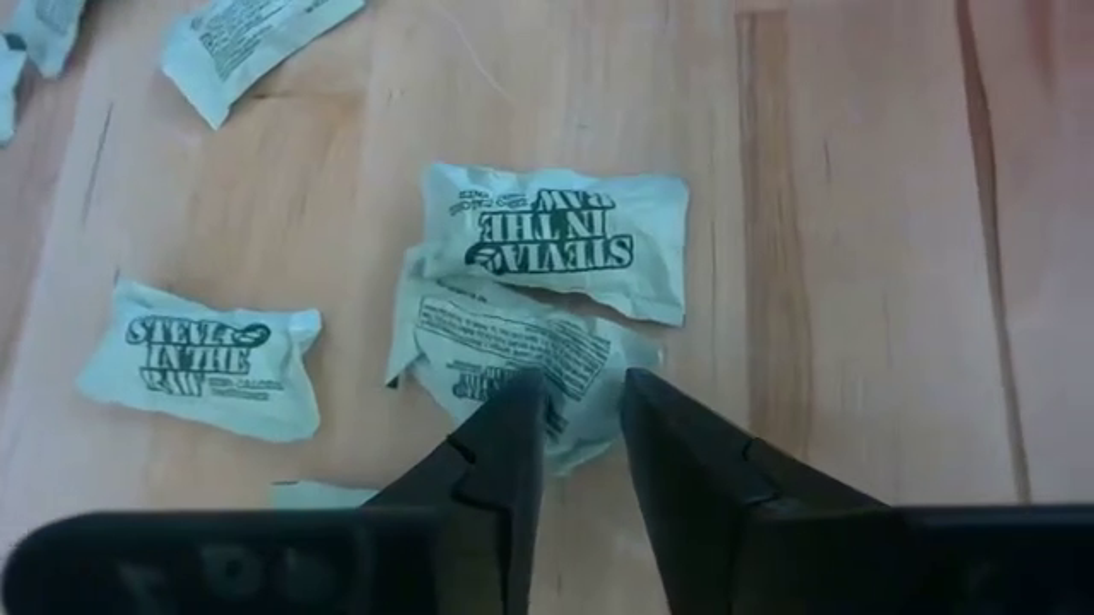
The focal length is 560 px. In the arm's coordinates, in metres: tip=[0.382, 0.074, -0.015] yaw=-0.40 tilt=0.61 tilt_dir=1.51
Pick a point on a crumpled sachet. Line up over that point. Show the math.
Crumpled sachet: pixel (515, 349)
Spot straight below the gripper: (596, 400)
Gap right in the picture ≈ -0.014 m
Gap up in the picture ≈ 0.009 m
Picture right, in the arm's axes = (cos(yaw), sin(yaw)) = (cos(-0.40), sin(-0.40)) = (0.921, -0.389)
Picture up, in the arm's axes = (-sin(yaw), cos(yaw)) = (0.389, 0.921)
Move = gap right · picture right + gap up · picture up = -0.014 · (0.921, -0.389) + 0.009 · (0.389, 0.921) = (-0.009, 0.014) m
New position = tip + move = (0.382, 0.074) + (-0.009, 0.014) = (0.373, 0.088) m
Distance to move = √((-0.009)² + 0.014²) = 0.017 m
Lined up before moving (within 0.02 m)? 0.017 < 0.02, so yes
